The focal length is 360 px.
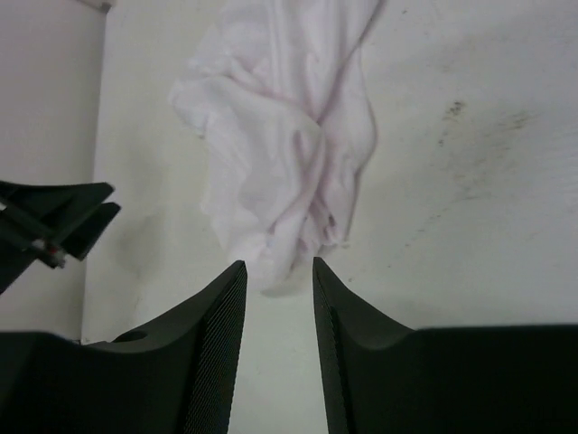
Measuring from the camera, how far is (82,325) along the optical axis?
27.38 inches

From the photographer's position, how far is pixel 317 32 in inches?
10.55

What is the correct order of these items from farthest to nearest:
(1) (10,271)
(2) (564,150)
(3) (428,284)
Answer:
(1) (10,271), (3) (428,284), (2) (564,150)

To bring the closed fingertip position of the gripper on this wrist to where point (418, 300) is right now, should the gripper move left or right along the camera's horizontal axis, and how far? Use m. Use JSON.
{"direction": "right", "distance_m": 0.075}

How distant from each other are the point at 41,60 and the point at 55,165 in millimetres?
220

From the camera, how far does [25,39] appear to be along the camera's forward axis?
71.4 centimetres

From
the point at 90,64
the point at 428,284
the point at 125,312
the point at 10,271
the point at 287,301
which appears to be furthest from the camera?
the point at 90,64

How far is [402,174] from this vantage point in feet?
0.68

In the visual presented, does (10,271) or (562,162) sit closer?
(562,162)

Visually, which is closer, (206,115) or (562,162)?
(562,162)

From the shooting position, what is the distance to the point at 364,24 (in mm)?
236

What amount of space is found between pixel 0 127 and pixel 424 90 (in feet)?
2.63

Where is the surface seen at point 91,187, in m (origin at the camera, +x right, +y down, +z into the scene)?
(-0.213, -0.035, 0.377)

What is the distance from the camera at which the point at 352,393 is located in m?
0.06

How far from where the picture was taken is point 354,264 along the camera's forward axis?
228 millimetres

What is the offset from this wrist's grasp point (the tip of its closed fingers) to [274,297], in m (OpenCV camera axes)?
(-0.008, 0.042, 0.133)

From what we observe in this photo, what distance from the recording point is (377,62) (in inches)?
8.92

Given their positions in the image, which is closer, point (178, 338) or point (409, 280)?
point (178, 338)

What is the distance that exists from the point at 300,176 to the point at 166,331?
0.463 feet

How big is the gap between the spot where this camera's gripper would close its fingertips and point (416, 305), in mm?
92

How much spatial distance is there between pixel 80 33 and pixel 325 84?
2.607 ft

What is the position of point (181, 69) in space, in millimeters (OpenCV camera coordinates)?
(-138, -190, 445)

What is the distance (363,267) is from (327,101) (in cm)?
12.0

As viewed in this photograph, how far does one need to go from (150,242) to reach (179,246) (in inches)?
3.33

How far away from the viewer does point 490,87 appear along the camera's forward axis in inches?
6.88

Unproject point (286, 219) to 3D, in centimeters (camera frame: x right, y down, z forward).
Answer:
(-0.2, -0.1, 22.2)

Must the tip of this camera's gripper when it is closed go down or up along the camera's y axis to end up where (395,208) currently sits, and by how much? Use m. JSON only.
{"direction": "up", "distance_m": 0.026}
